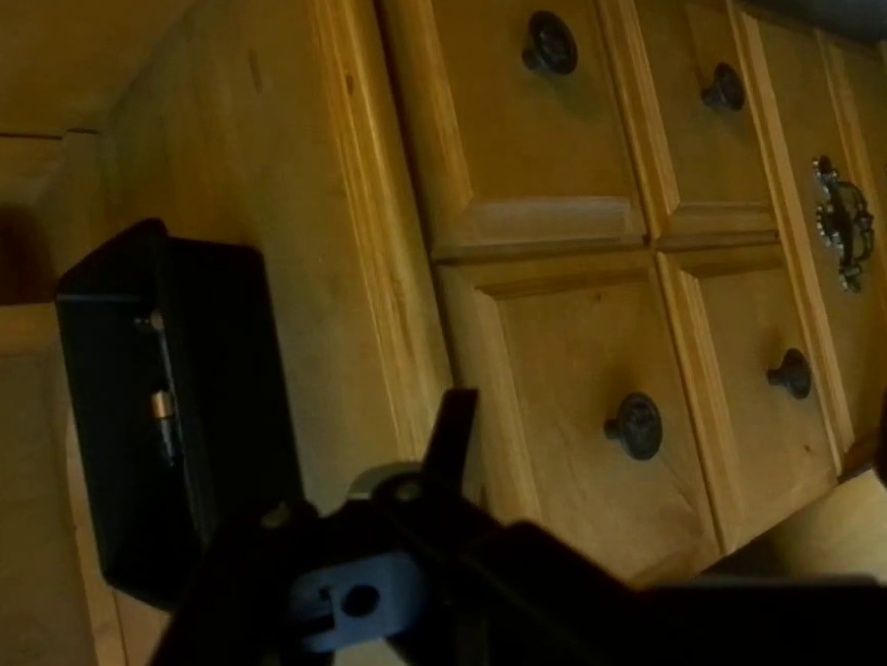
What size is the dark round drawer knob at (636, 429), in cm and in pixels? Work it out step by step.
Physical size ~ 2.7 cm
Edge pixels: (622, 448), (656, 406)
Apparent size = sqrt((656 - 622)**2 + (448 - 406)**2) = 54 px
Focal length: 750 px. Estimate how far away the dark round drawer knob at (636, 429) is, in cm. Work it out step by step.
Depth = focal length * physical size / apparent size = 750 * 2.7 / 54 = 37.5 cm
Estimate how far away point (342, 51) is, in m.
0.290
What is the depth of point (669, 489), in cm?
38.1
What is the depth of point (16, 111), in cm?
44.9
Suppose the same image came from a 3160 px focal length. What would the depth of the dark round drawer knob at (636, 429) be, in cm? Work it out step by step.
Depth = focal length * physical size / apparent size = 3160 * 2.7 / 54 = 158.0 cm
